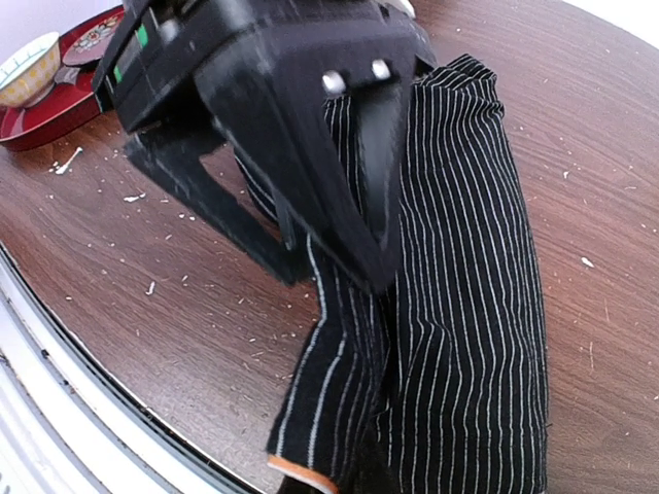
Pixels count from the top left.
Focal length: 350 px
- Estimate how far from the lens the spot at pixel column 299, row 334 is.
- 6.3 inches
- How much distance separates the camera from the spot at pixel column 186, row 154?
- 4.1 inches
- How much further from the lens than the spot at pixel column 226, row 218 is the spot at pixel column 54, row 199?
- 4.2 inches
